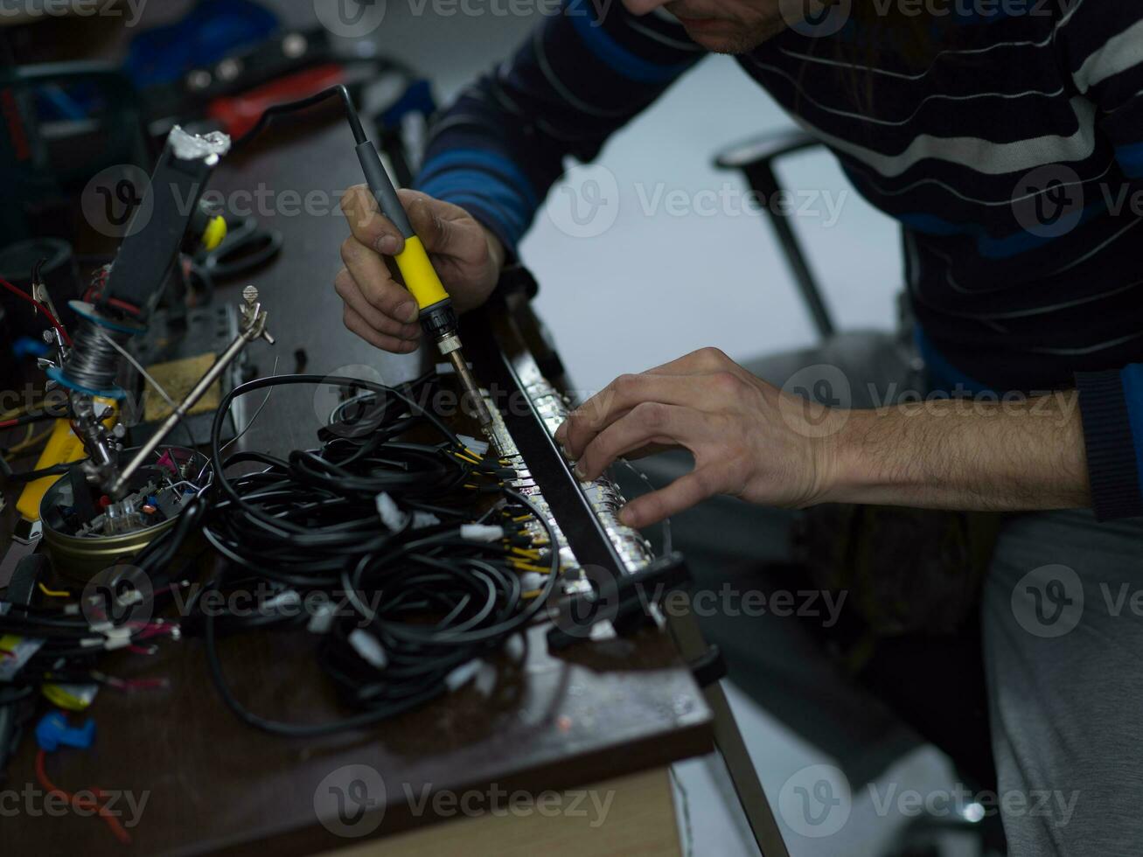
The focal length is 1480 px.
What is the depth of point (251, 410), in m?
0.95
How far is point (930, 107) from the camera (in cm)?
101.3
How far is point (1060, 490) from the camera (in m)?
0.90
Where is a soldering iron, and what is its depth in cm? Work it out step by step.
Location: (413, 246)
Opposite edges: (313, 95), (491, 421)
Apparent size = √((491 - 313)² + (421 - 95)²) = 371 px
Real size ≈ 22.7 cm
Depth = focal length · real size / apparent size = 1480 · 22.7 / 371 = 90.6 cm
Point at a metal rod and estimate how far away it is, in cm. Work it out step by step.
Location: (181, 412)
Opposite edges: (111, 496), (249, 331)
Apparent size = √((249 - 111)² + (496 - 331)²) = 215 px
Real size ≈ 11.7 cm
Depth = focal length · real size / apparent size = 1480 · 11.7 / 215 = 80.5 cm
